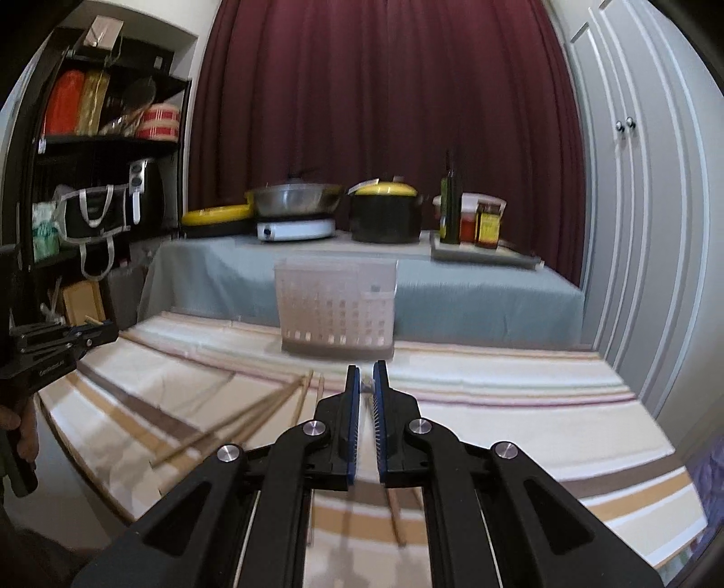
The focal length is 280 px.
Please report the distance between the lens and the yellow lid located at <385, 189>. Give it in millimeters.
703 millimeters
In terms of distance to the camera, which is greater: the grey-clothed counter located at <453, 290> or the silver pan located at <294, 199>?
the silver pan
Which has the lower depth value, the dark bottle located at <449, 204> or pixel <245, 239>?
the dark bottle located at <449, 204>
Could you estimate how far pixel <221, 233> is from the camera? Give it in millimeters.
792 millimeters
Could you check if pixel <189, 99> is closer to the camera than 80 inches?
yep
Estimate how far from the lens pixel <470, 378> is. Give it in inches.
14.6 inches
